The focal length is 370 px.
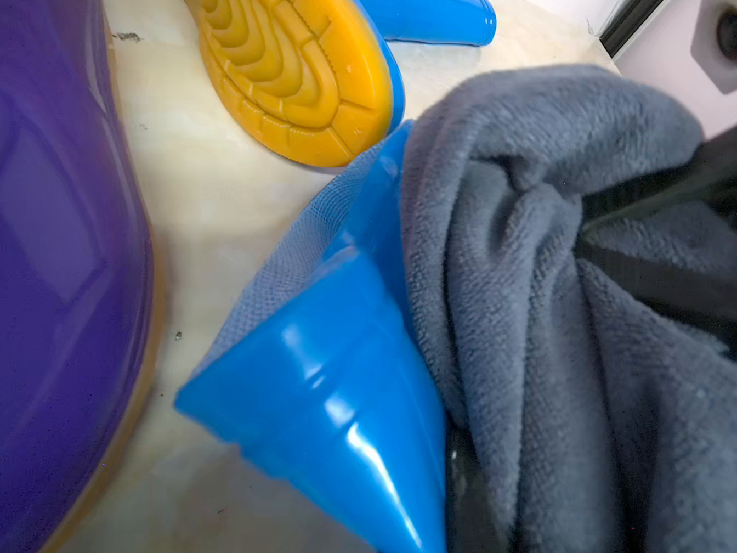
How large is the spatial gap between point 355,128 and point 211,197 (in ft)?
0.24

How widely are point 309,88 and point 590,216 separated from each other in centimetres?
12.9

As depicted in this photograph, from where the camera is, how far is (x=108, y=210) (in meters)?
0.14

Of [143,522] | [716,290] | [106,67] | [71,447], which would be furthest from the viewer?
[106,67]

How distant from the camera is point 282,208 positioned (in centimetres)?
19.5

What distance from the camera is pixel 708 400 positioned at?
54mm

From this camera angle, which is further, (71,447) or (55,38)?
(55,38)

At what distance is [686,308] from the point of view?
75 millimetres

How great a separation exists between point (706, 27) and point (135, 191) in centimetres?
22.2

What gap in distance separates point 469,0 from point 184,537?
393 mm

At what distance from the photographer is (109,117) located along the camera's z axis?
0.500 ft

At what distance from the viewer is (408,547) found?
0.06m

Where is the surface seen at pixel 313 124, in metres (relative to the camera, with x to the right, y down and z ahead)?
(-0.024, -0.066, 0.174)

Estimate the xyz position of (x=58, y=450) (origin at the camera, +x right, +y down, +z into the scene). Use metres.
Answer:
(-0.073, 0.039, 0.106)

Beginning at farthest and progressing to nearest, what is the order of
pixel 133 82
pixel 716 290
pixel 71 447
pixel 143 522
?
pixel 133 82
pixel 143 522
pixel 71 447
pixel 716 290

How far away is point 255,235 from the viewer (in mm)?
184

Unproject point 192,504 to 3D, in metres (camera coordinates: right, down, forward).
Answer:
(-0.055, 0.069, 0.135)

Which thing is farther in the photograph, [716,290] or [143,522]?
[143,522]

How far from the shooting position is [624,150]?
0.08 m

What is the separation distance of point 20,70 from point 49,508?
109 mm

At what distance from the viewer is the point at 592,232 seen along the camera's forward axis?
0.299ft

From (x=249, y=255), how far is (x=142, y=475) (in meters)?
0.08

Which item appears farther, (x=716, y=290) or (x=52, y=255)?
(x=52, y=255)
